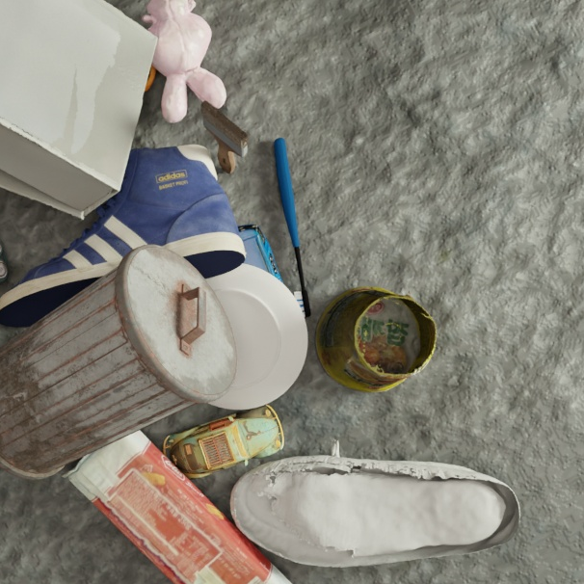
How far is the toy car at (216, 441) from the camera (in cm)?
80.3
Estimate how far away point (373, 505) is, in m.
0.754
